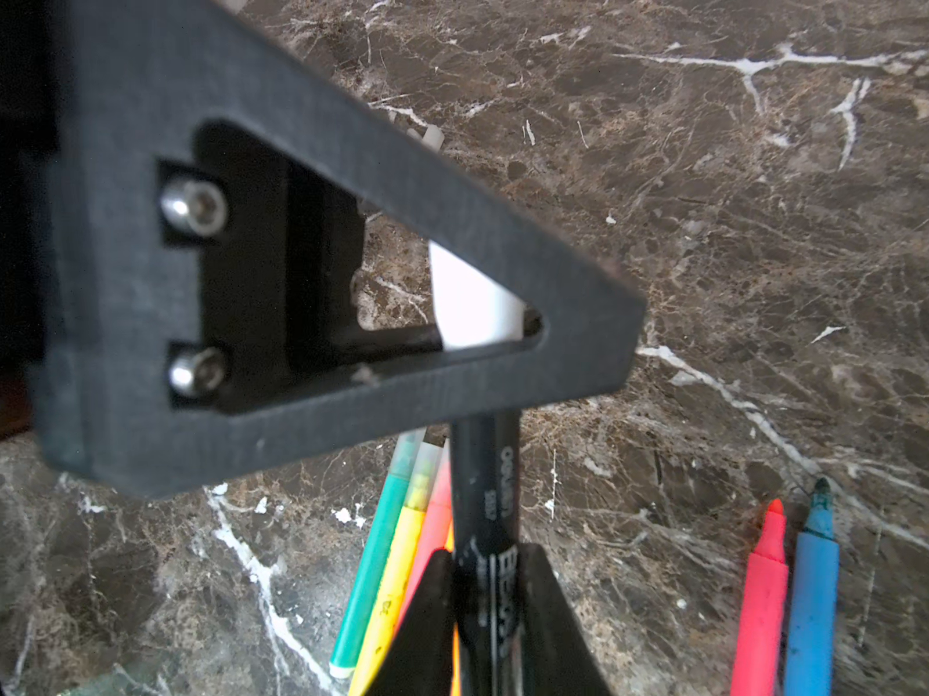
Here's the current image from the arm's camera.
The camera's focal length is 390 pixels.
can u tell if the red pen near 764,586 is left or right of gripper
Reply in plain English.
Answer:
Right.
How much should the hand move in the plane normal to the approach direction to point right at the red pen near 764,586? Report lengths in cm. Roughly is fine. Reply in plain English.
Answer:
The alignment correction needed for the red pen near 764,586 in gripper coordinates is 12 centimetres to the right and 8 centimetres down.
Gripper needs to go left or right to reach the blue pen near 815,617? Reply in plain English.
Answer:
Right, as far as I can tell.
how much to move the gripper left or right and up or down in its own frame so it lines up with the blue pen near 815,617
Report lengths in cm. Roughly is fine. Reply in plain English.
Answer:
It's 14 centimetres to the right and 8 centimetres down.
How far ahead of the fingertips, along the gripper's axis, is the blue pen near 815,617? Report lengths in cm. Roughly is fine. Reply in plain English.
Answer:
Estimated 4 centimetres.
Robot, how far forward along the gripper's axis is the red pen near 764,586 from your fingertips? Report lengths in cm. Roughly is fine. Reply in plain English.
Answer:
About 5 centimetres, forward only.
